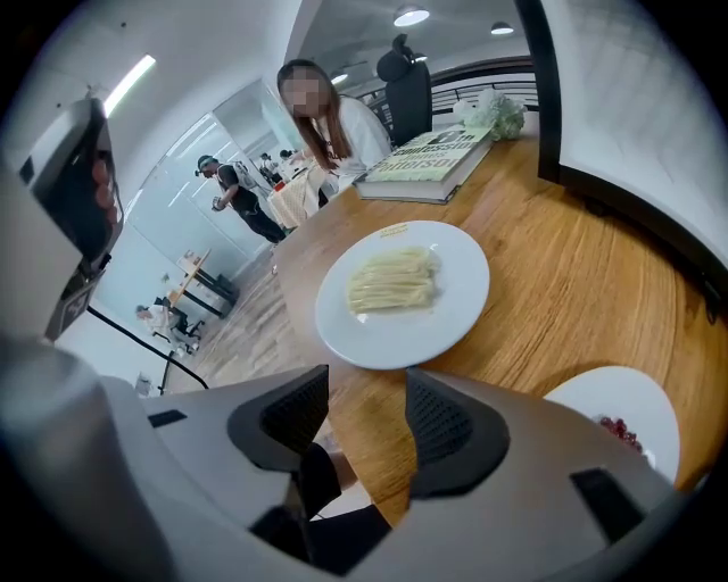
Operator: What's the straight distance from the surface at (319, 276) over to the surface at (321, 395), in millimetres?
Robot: approx. 159 millimetres
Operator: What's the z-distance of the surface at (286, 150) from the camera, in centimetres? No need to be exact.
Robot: approx. 266 centimetres
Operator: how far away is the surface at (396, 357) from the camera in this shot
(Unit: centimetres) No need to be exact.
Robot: approx. 10 centimetres
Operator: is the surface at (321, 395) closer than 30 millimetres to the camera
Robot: no
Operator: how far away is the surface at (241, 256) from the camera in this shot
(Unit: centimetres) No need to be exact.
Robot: approx. 248 centimetres
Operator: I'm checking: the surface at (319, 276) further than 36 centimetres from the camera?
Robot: no
